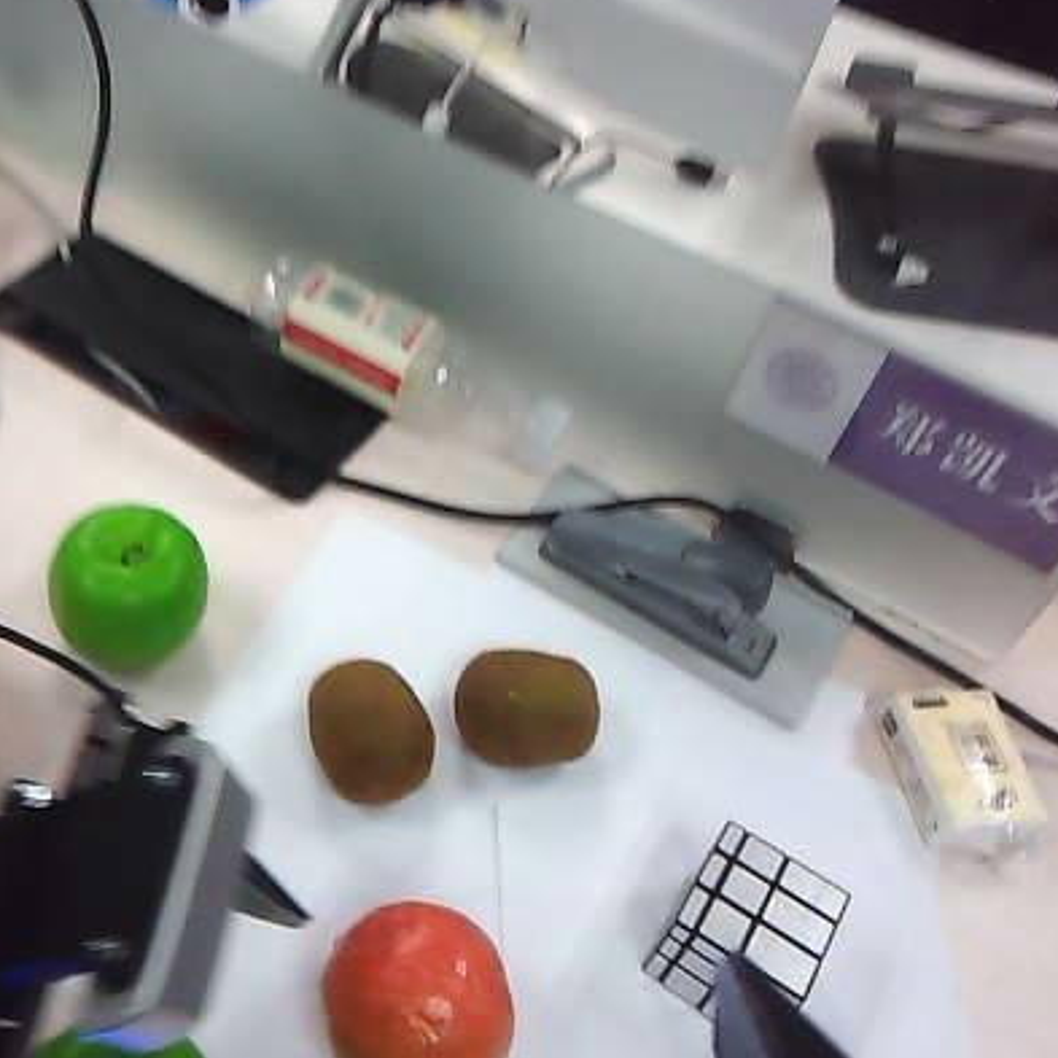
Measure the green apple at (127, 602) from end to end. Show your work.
True size ~ 8.1 cm
Edges: (127, 504), (127, 668)
Apparent size = 668 - 504 = 164 px
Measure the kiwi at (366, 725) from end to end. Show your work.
True size ~ 6.8 cm
Edges: (336, 665), (401, 795)
Apparent size = sqrt((401 - 336)**2 + (795 - 665)**2) = 145 px
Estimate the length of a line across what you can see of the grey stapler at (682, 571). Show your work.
True size ~ 10.9 cm
Edges: (580, 512), (757, 614)
Apparent size = sqrt((757 - 580)**2 + (614 - 512)**2) = 204 px
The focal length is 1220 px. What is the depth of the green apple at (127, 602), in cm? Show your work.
Distance from the camera = focal length * true size / apparent size = 1220 * 8.1 / 164 = 60.3 cm
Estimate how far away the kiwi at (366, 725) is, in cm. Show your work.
Distance from the camera = focal length * true size / apparent size = 1220 * 6.8 / 145 = 57.2 cm
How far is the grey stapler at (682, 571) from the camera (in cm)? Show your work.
Distance from the camera = focal length * true size / apparent size = 1220 * 10.9 / 204 = 65.2 cm
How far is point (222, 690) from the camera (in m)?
0.630
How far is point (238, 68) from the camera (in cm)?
73.3
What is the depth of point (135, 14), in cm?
75.4
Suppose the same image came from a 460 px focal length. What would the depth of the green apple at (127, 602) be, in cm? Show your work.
Distance from the camera = focal length * true size / apparent size = 460 * 8.1 / 164 = 22.7 cm
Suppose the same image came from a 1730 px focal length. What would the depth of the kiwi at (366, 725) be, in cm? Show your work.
Distance from the camera = focal length * true size / apparent size = 1730 * 6.8 / 145 = 81.1 cm
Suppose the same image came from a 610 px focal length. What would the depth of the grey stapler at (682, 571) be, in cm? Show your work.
Distance from the camera = focal length * true size / apparent size = 610 * 10.9 / 204 = 32.6 cm
